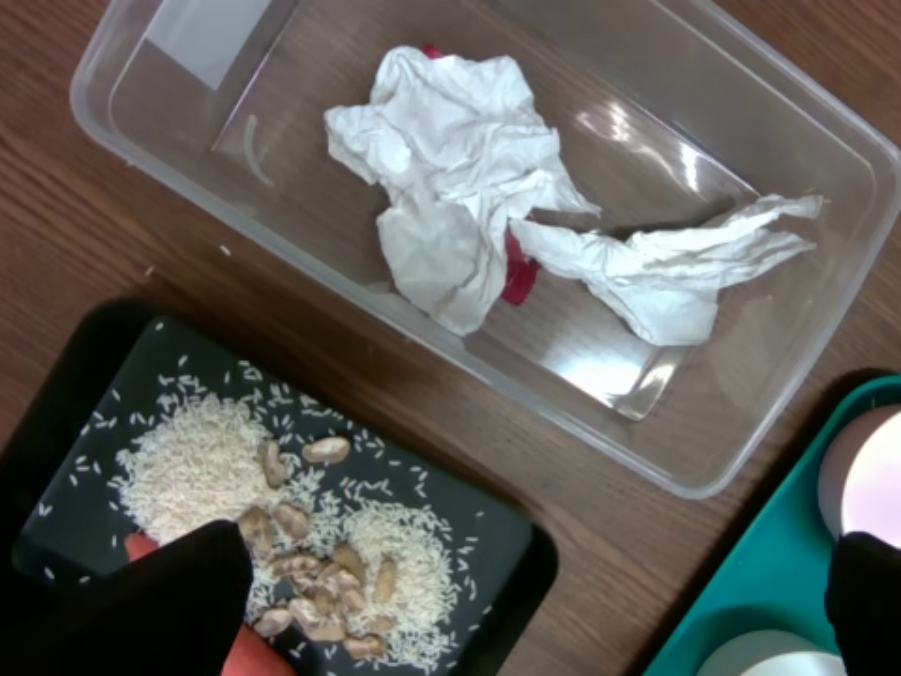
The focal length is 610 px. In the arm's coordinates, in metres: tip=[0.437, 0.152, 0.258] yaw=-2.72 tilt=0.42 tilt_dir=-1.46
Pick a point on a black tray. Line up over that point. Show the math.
Black tray: at (40, 534)
Where the gripper would land: (481, 380)
Offset right in the image ≈ -0.238 m
Offset up in the image ≈ -0.087 m
Image right, in the arm's axes = (cos(yaw), sin(yaw)) = (cos(-2.72), sin(-2.72)) = (-0.912, -0.409)
Image up, in the arm's axes = (-sin(yaw), cos(yaw)) = (0.409, -0.912)
Move = offset right × image right + offset up × image up = -0.238 × (-0.912, -0.409) + (-0.087) × (0.409, -0.912) = (0.181, 0.177) m
New position = tip + move = (0.437, 0.152) + (0.181, 0.177) = (0.618, 0.329) m
Distance to move = √(0.181² + 0.177²) = 0.253 m
Lined up to begin with (within 0.02 m)? 0.253 ≥ 0.02, so no
